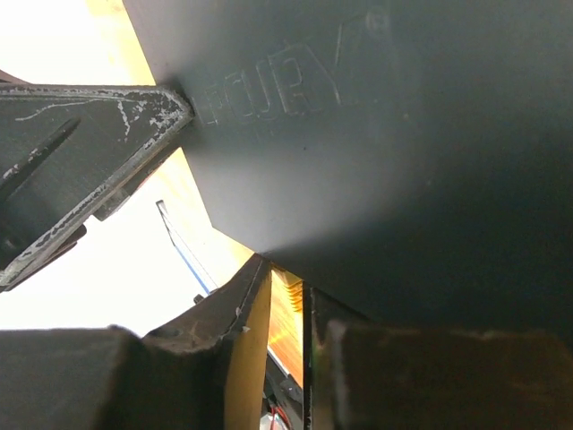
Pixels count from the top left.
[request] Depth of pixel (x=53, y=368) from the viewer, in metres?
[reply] I'd say 0.032 m.
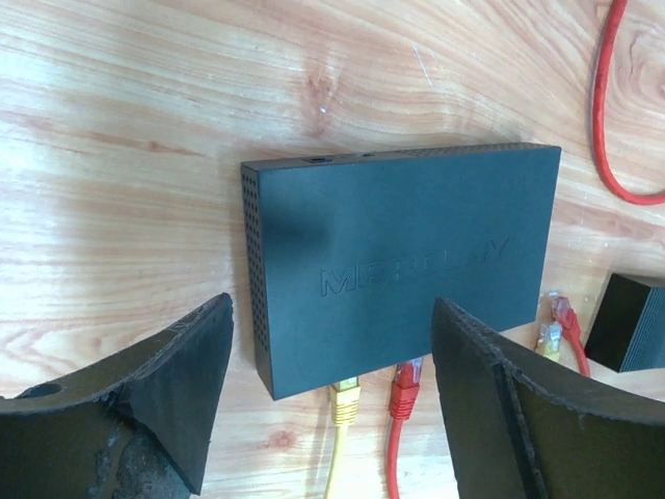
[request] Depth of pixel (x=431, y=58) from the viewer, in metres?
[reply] I'd say 0.207 m.
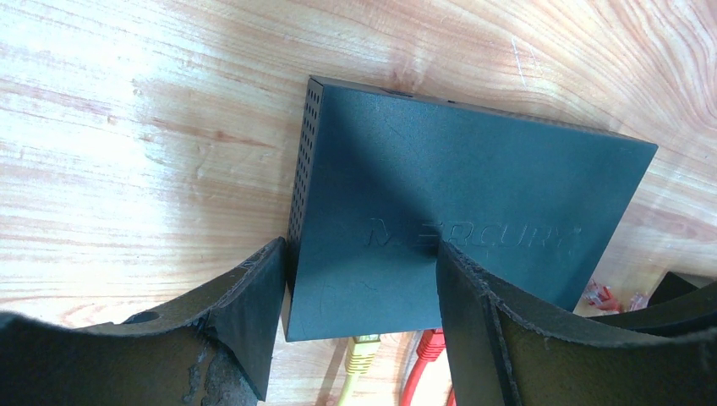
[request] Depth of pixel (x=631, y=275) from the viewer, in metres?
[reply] I'd say 0.251 m.
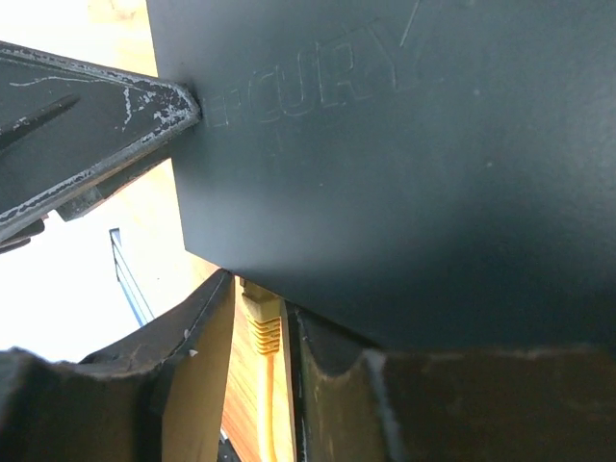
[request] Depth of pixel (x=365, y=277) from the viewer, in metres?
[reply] I'd say 0.077 m.
